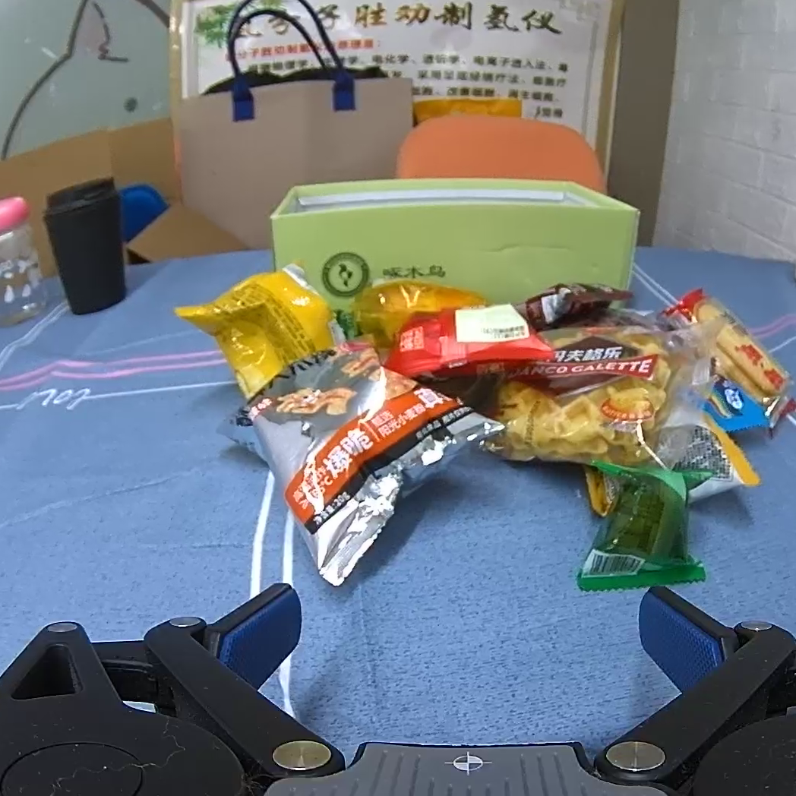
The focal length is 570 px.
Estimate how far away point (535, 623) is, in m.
0.20
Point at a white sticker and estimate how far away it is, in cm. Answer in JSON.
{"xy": [472, 333], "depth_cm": 27.5}
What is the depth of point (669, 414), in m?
0.25
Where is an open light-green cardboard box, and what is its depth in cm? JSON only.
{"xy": [456, 233], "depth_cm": 39.6}
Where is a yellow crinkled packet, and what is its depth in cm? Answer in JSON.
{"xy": [263, 328], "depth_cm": 29.1}
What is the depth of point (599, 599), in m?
0.21
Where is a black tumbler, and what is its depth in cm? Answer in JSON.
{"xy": [84, 248], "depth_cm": 42.0}
